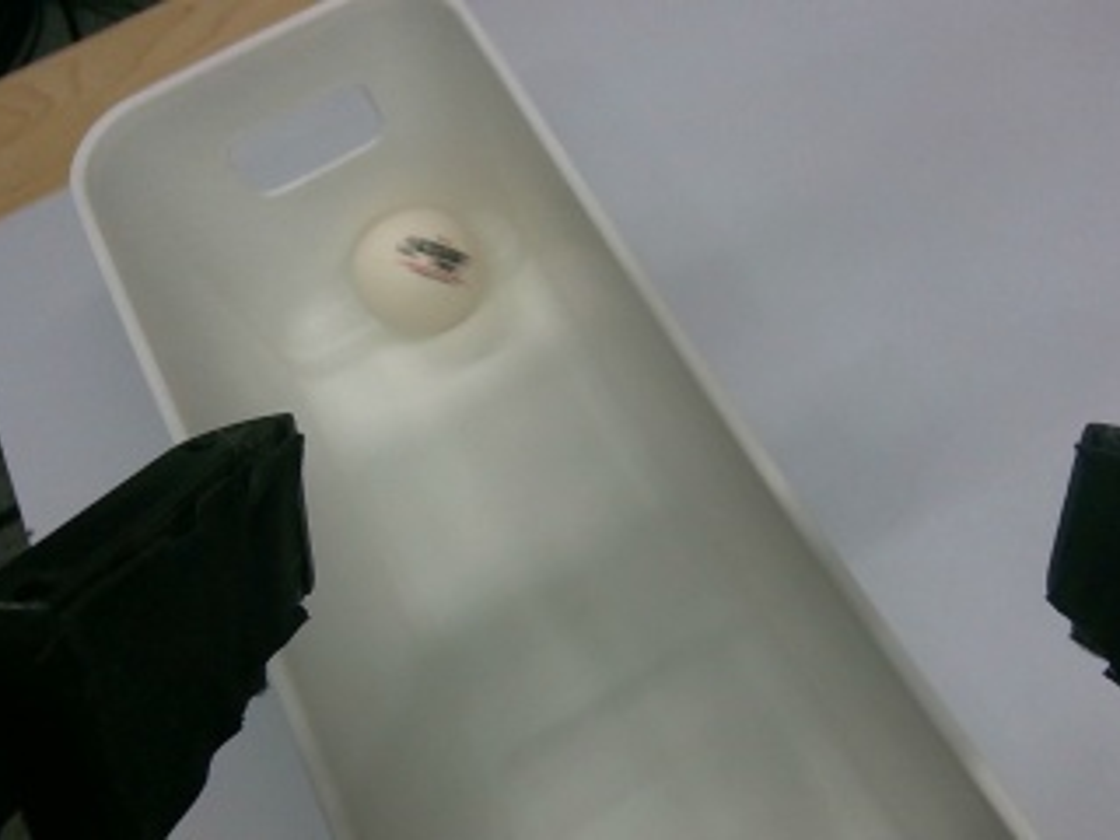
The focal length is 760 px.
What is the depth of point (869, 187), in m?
0.258
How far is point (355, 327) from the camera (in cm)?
25.5
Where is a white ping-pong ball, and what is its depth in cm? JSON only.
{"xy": [414, 260], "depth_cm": 22.5}
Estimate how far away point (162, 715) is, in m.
0.064
